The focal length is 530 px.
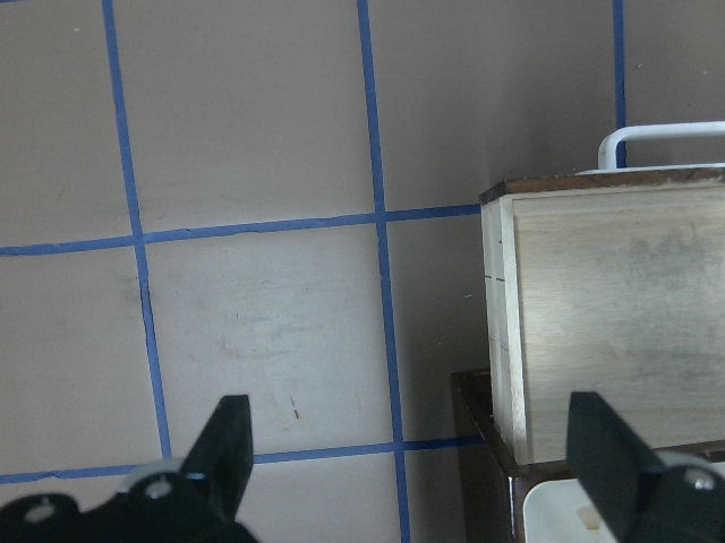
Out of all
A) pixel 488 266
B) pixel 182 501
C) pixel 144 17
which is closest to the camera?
pixel 182 501

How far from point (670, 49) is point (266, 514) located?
616 millimetres

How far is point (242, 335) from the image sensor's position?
0.524 meters

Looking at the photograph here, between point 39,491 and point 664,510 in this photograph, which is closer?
point 664,510

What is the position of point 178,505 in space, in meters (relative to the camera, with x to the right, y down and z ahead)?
(-0.033, 0.041, 0.093)

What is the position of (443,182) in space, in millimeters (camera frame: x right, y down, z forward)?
(77, -90, 516)

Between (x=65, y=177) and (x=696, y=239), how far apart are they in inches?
21.92

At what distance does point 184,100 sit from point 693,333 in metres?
0.488

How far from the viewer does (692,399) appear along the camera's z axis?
15.86 inches

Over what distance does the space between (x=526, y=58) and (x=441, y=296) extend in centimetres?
24.6

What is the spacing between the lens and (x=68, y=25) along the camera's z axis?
0.503 meters

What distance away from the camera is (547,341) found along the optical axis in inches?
15.32

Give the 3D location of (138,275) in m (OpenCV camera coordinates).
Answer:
(-0.224, 0.002, 0.520)

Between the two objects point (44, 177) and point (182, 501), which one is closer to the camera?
point (182, 501)

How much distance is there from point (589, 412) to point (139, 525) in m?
0.105

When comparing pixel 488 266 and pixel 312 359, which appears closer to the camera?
pixel 488 266

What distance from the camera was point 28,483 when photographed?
531 millimetres

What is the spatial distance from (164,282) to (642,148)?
0.493 metres

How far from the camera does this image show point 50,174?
513mm

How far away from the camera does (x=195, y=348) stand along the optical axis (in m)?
0.525

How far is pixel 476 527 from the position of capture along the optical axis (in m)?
0.519

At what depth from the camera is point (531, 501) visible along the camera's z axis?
0.334 m

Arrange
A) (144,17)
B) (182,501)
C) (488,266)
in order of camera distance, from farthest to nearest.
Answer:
(144,17)
(488,266)
(182,501)
